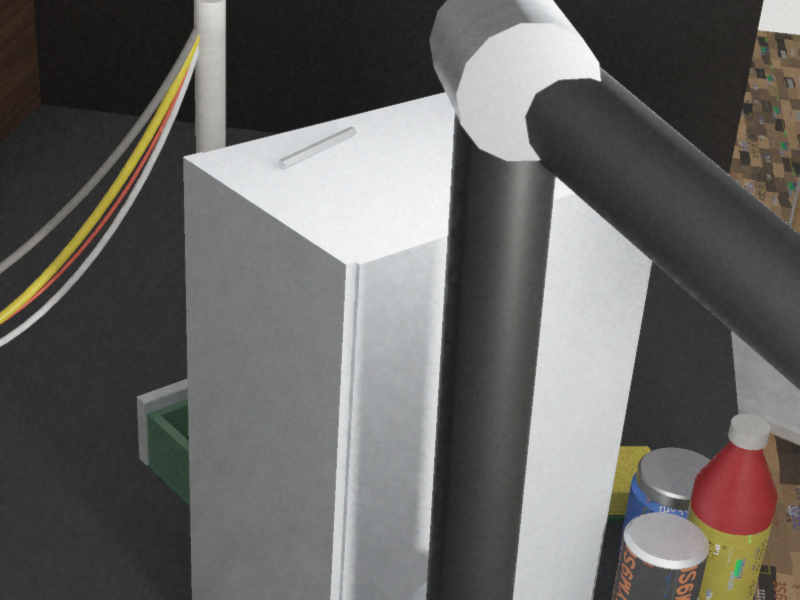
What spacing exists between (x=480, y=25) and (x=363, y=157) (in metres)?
0.293

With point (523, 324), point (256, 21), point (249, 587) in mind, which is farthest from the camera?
point (256, 21)

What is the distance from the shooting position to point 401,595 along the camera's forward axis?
94.7 centimetres

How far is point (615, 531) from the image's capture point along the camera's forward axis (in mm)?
1248

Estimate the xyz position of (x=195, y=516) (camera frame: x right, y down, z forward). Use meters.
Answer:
(-0.155, 0.165, 1.031)

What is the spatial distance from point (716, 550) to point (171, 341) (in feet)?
2.183

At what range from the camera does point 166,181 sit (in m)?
1.834

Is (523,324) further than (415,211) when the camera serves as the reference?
No

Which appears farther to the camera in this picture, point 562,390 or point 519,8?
point 562,390

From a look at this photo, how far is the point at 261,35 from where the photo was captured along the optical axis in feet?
6.324

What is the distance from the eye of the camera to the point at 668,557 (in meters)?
1.033

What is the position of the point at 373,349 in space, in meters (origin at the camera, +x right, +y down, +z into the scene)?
(-0.016, 0.030, 0.817)

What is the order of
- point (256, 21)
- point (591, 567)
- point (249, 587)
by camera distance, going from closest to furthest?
point (249, 587) → point (591, 567) → point (256, 21)

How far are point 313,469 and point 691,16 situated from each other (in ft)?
3.775

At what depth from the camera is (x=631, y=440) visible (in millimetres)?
1375

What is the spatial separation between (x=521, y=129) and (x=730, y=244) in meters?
0.111

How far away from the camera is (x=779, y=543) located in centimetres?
262.3

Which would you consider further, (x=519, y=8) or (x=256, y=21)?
(x=256, y=21)

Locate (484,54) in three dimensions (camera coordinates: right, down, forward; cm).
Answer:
(3.8, -11.1, 61.1)

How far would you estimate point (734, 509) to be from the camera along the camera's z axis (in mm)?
1051

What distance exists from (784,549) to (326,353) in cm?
200.4

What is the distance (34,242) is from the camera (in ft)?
3.720

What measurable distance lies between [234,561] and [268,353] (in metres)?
0.206
